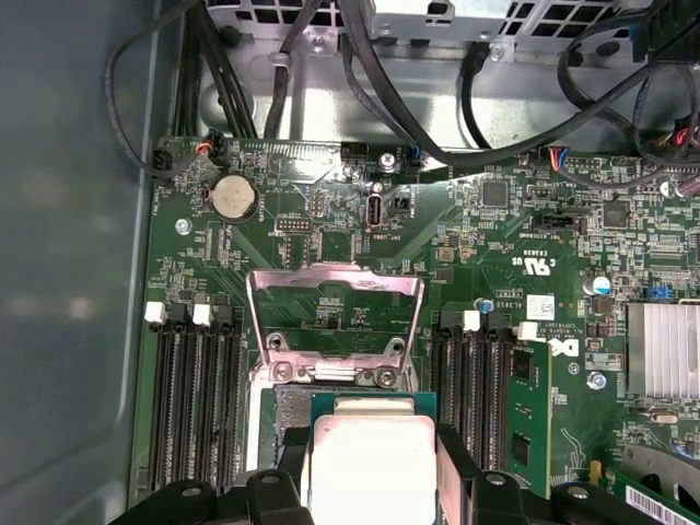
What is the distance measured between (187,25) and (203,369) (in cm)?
17.3

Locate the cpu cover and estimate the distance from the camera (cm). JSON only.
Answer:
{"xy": [334, 281], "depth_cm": 20.1}

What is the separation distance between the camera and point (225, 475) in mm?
192

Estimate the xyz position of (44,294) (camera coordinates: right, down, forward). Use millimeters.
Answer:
(-96, 9, 136)

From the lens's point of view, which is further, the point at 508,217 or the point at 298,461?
the point at 508,217

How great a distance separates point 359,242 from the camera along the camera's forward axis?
0.20 meters

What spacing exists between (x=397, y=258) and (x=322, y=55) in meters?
0.12

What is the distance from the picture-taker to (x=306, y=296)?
20.0cm

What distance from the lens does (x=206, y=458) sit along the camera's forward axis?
19.3 cm

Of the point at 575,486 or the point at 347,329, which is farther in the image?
the point at 347,329

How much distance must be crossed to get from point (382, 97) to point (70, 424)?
163mm

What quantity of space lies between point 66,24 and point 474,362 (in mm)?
199

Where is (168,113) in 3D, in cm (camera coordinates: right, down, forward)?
(-9.0, -7.8, 21.8)

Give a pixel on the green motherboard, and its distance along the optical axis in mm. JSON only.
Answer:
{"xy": [492, 264], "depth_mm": 203}

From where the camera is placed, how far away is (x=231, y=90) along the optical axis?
0.720 feet

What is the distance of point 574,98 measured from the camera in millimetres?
198

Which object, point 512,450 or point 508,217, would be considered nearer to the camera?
point 512,450

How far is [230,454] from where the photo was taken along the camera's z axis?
0.634 feet

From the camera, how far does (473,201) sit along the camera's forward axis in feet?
0.68
